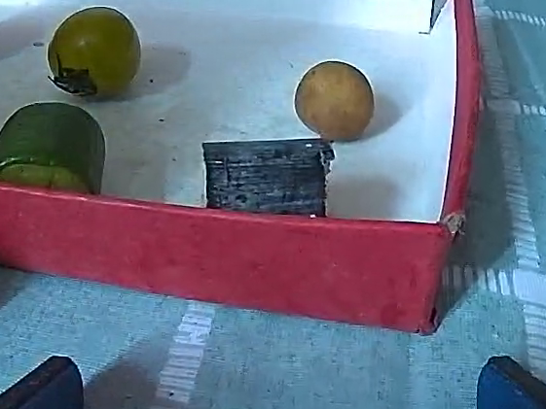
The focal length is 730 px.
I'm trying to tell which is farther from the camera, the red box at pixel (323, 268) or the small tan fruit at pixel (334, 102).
Looks like the small tan fruit.
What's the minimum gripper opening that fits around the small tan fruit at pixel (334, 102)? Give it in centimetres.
Maybe 2.6 cm.
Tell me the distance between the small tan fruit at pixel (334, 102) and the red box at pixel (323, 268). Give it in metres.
About 0.080 m.
